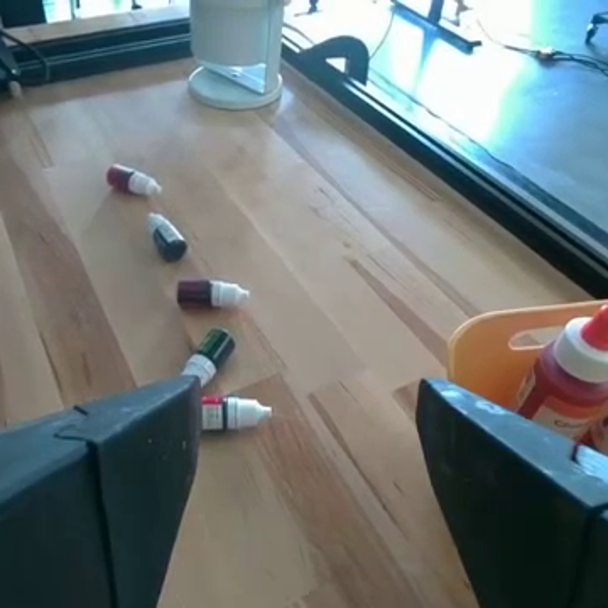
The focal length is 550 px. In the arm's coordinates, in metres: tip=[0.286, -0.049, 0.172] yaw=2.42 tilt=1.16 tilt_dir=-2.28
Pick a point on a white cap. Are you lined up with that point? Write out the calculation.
White cap: pixel (590, 363)
Where the gripper would land, going straight down: below the picture
Error right in the picture ≈ 0.128 m
Error up in the picture ≈ 0.087 m
Picture right, in the arm's axes = (cos(yaw), sin(yaw)) = (cos(2.42), sin(2.42)) = (-0.751, 0.661)
Picture up, in the arm's axes = (-sin(yaw), cos(yaw)) = (-0.661, -0.751)
Move = error right × picture right + error up × picture up = 0.128 × (-0.751, 0.661) + 0.087 × (-0.661, -0.751) = (-0.154, 0.019) m
Goal = tip + move = (0.286, -0.049) + (-0.154, 0.019) = (0.132, -0.030) m
Length of the move = √((-0.154)² + 0.019²) = 0.155 m
Lined up (within 0.02 m)? 0.155 ≥ 0.02, so no
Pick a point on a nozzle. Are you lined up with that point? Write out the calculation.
Nozzle: pixel (602, 331)
Where the gripper would land, going straight down: below the picture
Error right in the picture ≈ 0.133 m
Error up in the picture ≈ 0.096 m
Picture right, in the arm's axes = (cos(yaw), sin(yaw)) = (cos(2.42), sin(2.42)) = (-0.751, 0.661)
Picture up, in the arm's axes = (-sin(yaw), cos(yaw)) = (-0.661, -0.751)
Move = error right × picture right + error up × picture up = 0.133 × (-0.751, 0.661) + 0.096 × (-0.661, -0.751) = (-0.163, 0.016) m
Goal = tip + move = (0.286, -0.049) + (-0.163, 0.016) = (0.123, -0.033) m
Length of the move = √((-0.163)² + 0.016²) = 0.164 m
Lined up (within 0.02 m)? 0.164 ≥ 0.02, so no
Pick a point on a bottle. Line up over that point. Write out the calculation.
Bottle: pixel (568, 389)
Where the gripper would land, going straight down: below the picture
Error right in the picture ≈ 0.123 m
Error up in the picture ≈ 0.086 m
Picture right, in the arm's axes = (cos(yaw), sin(yaw)) = (cos(2.42), sin(2.42)) = (-0.751, 0.661)
Picture up, in the arm's axes = (-sin(yaw), cos(yaw)) = (-0.661, -0.751)
Move = error right × picture right + error up × picture up = 0.123 × (-0.751, 0.661) + 0.086 × (-0.661, -0.751) = (-0.149, 0.017) m
Goal = tip + move = (0.286, -0.049) + (-0.149, 0.017) = (0.137, -0.032) m
Length of the move = √((-0.149)² + 0.017²) = 0.150 m
Lined up before moving (within 0.02 m)? 0.150 ≥ 0.02, so no
